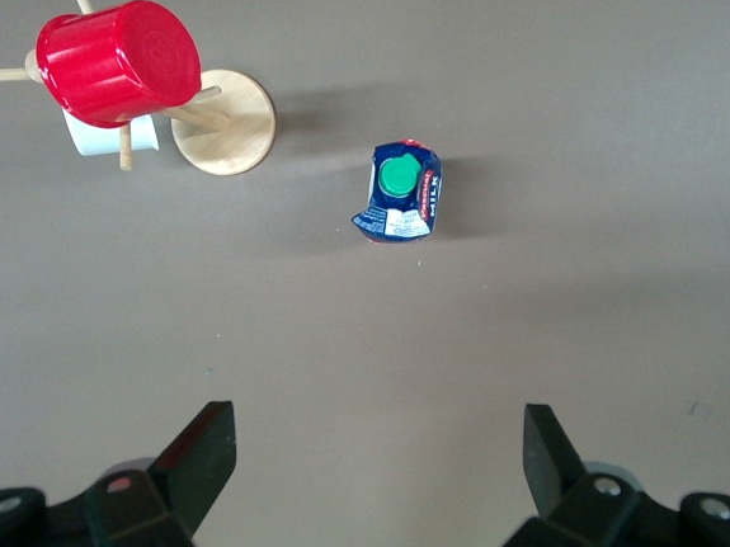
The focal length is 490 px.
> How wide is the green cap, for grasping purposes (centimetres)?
4 cm.
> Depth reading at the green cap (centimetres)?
41 cm.
